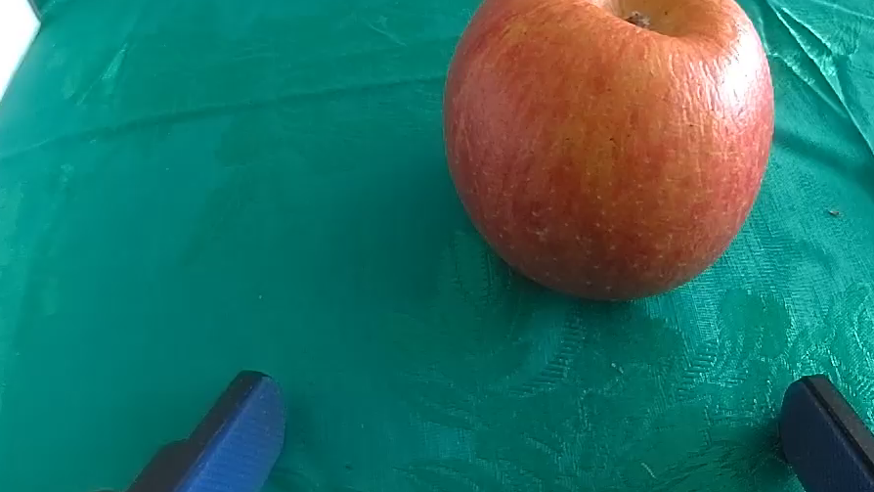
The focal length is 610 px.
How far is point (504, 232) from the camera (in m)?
0.105
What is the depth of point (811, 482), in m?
0.092
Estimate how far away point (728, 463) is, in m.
0.105
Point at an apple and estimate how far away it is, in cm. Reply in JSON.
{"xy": [609, 125], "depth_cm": 8.9}
